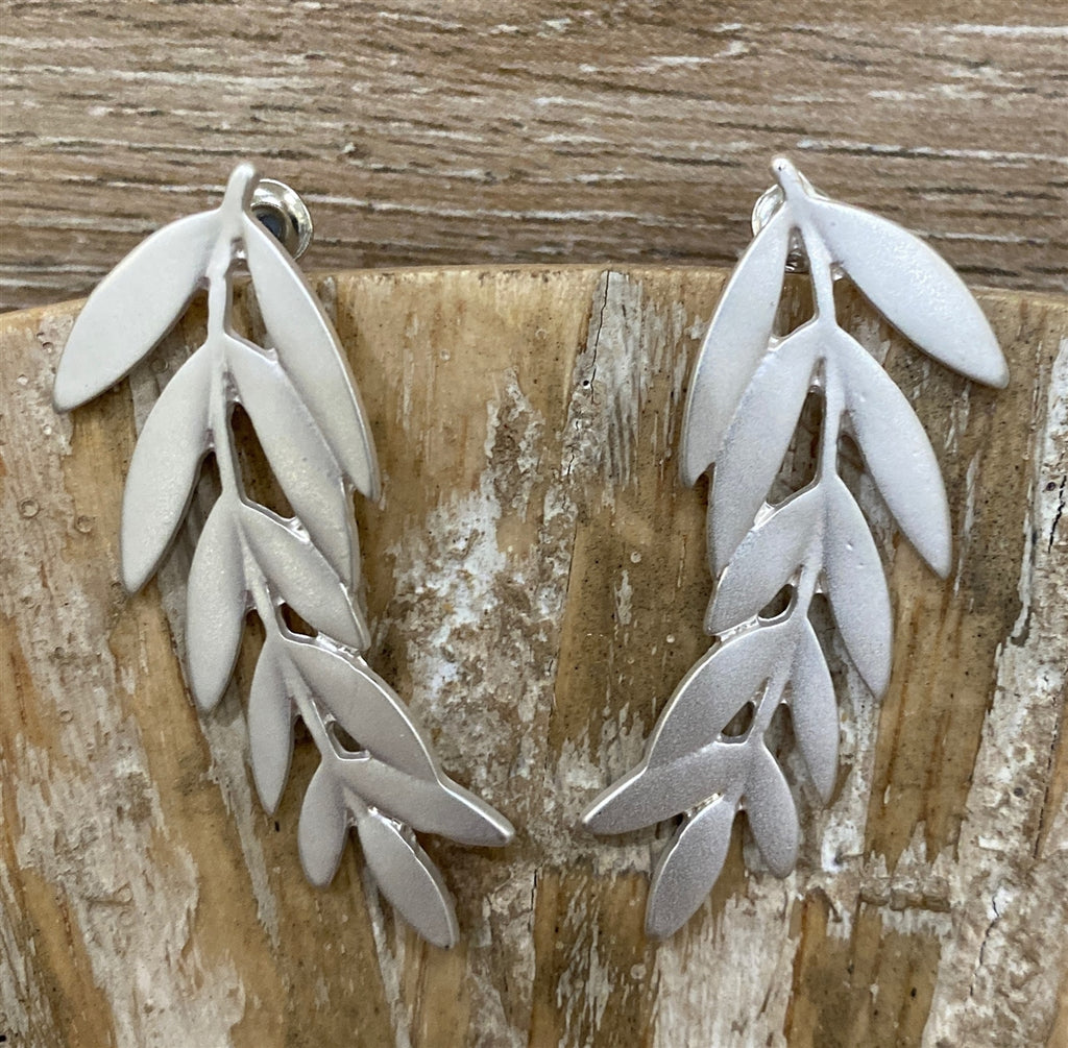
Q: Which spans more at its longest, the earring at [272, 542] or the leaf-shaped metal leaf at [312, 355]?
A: The earring is bigger.
